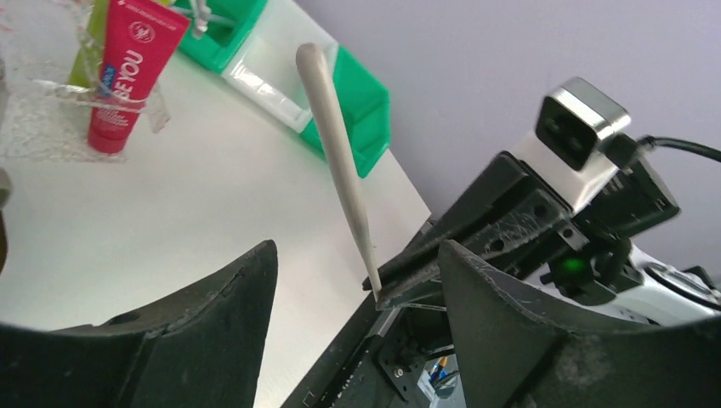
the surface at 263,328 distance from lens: 5.0 inches.
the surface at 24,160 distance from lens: 10.9 inches.
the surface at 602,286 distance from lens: 12.2 inches.
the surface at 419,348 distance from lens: 19.1 inches.
